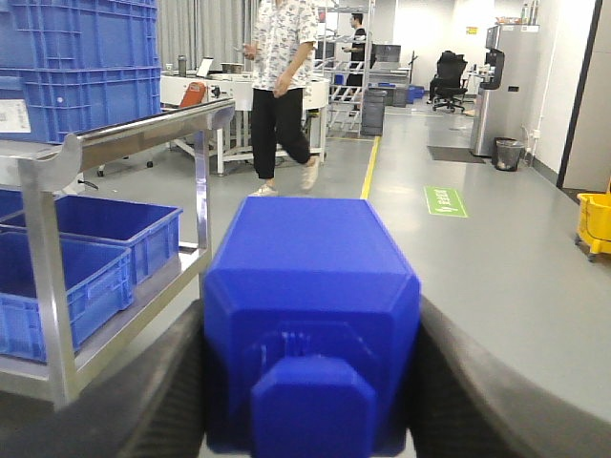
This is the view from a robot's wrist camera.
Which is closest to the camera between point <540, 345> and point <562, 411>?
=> Point <562, 411>
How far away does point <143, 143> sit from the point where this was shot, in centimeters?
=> 113.2cm
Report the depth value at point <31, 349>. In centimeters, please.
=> 111.7cm
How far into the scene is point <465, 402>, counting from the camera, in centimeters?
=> 7.6cm
